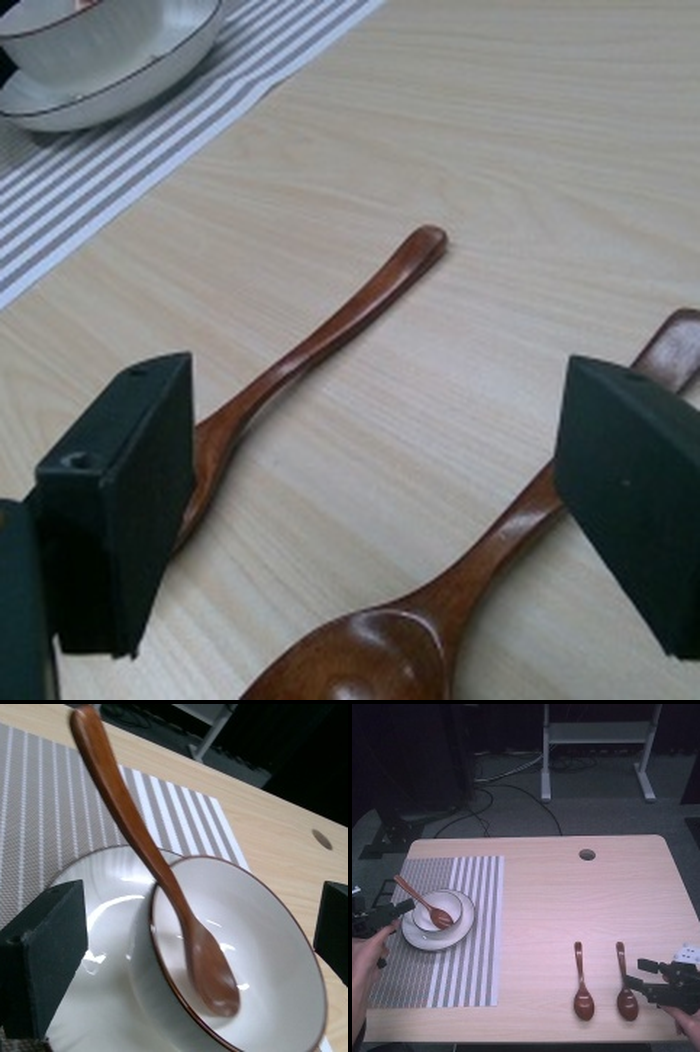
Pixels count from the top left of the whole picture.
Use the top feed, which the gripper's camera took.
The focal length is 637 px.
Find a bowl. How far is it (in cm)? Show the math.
Pixel: (97, 36)
Edges: (1, 45), (147, 45)
Size in pixels = 147 - 1 = 146 px
Physical size ≈ 9.2 cm
Distance from the camera = focal length · physical size / size in pixels = 637 · 9.2 / 146 = 40.1 cm
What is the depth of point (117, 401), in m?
0.087
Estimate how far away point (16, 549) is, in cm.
6.2
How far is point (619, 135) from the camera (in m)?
0.254
